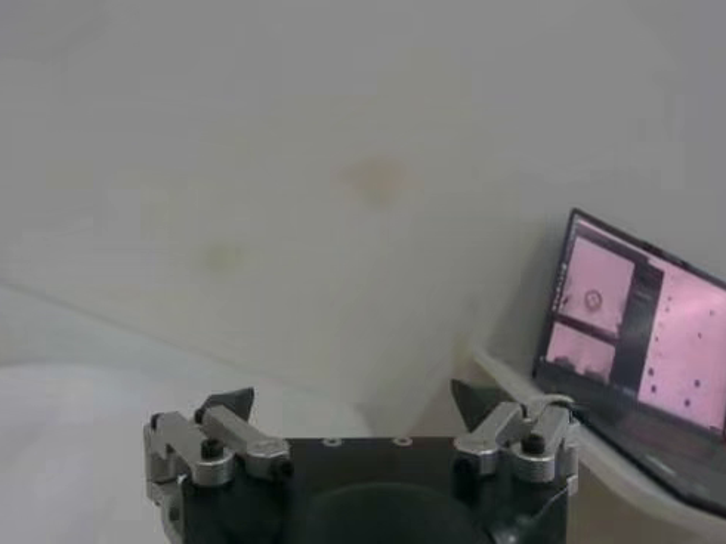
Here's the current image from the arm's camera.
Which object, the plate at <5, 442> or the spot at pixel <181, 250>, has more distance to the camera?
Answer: Looks like the spot at pixel <181, 250>.
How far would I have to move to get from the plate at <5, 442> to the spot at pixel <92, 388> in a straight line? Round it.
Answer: About 10 cm.
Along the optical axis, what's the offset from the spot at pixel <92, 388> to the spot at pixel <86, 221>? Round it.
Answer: By about 17 cm.
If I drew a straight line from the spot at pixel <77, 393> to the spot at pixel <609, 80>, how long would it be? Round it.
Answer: My estimate is 79 cm.
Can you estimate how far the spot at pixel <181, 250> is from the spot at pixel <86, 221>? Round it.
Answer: Best guess: 12 cm.
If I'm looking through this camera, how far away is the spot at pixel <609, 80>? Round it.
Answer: About 73 cm from the camera.
